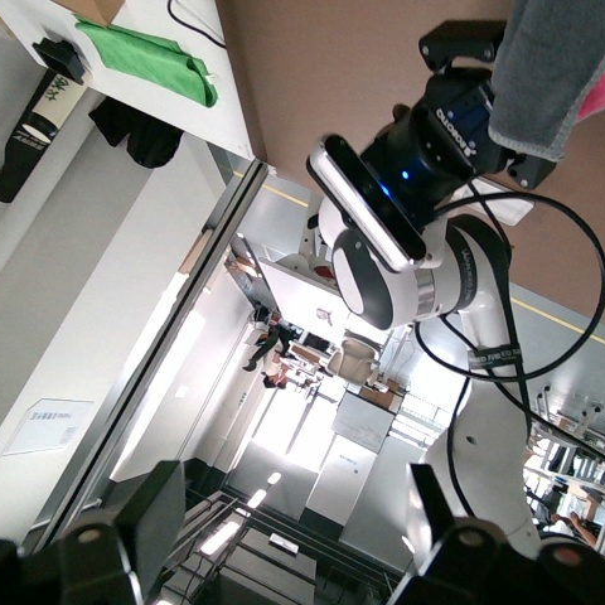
The sideways and vertical offset from the gripper's axis to the grey cloth at x=561, y=44 is 14.2 centimeters to the right and 19.3 centimeters up.
